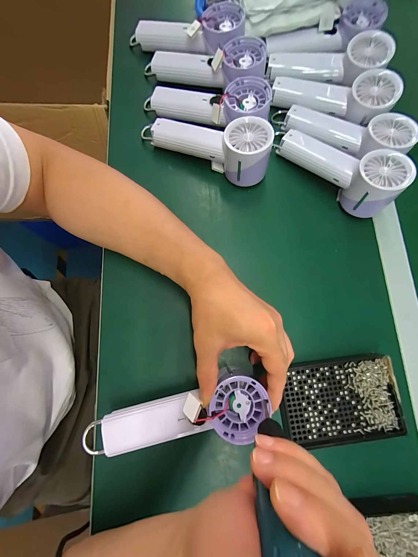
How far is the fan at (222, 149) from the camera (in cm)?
31.5
